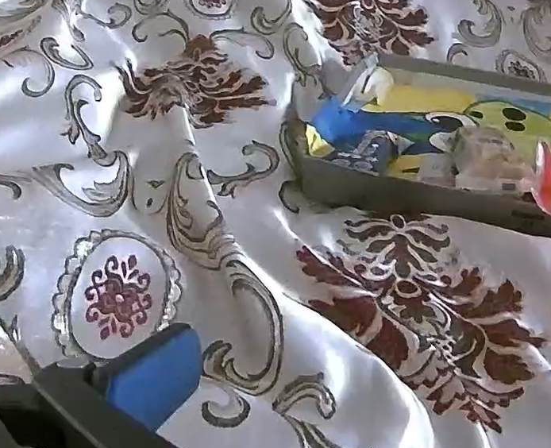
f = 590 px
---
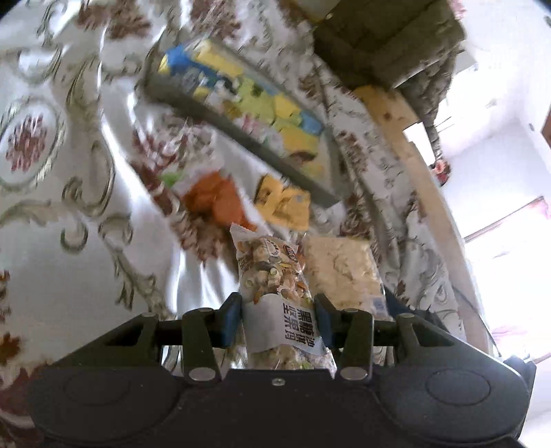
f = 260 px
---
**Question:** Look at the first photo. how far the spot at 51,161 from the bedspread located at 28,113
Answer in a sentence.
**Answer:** I get 6.2cm.

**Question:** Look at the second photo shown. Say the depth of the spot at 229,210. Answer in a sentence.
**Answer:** I'd estimate 25.0cm.

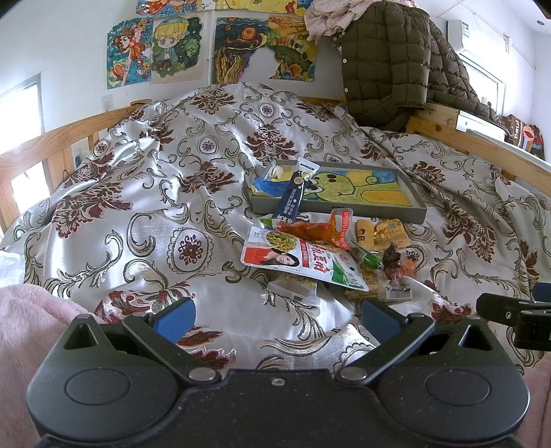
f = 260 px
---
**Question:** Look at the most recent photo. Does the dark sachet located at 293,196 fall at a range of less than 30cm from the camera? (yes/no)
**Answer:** no

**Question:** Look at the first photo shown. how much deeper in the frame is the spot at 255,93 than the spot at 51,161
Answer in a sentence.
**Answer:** Depth difference is 16.7cm.

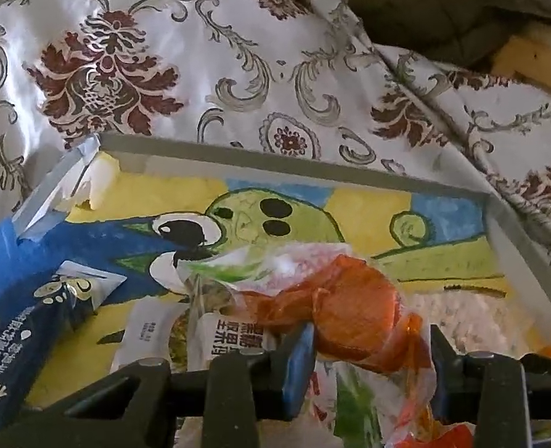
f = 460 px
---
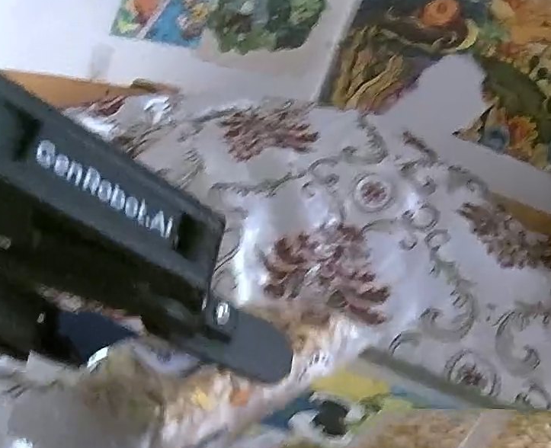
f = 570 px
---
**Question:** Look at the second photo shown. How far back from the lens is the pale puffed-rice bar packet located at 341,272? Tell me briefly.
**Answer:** 22.7cm, roughly.

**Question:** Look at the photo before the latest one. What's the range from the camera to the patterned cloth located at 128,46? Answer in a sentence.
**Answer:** The camera is 43.8cm from the patterned cloth located at 128,46.

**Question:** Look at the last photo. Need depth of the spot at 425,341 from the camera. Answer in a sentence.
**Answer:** It's about 58.8cm away.

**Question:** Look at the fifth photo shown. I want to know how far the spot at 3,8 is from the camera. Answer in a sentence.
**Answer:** I'd estimate 137.4cm.

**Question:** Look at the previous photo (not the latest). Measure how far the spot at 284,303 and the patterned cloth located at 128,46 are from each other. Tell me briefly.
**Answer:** Somewhere around 38.3cm.

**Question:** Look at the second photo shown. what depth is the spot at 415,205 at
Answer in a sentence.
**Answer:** The camera is 54.5cm from the spot at 415,205.

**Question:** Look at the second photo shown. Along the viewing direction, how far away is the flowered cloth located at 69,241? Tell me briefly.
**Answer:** Roughly 11.8cm.

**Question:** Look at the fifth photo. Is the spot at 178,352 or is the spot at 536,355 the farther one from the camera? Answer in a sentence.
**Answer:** It's the spot at 536,355.

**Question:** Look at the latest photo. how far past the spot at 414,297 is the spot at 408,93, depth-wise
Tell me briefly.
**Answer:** Estimated 50.9cm.

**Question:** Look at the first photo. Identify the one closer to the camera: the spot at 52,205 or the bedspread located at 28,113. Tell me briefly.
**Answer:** Should be the spot at 52,205.

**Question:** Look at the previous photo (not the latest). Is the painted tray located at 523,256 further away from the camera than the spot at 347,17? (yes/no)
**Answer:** no

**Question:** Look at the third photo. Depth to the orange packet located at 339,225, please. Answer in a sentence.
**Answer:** Its depth is about 35.0cm.

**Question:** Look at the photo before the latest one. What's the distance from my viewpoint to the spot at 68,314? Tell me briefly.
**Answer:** Estimated at 20.8cm.

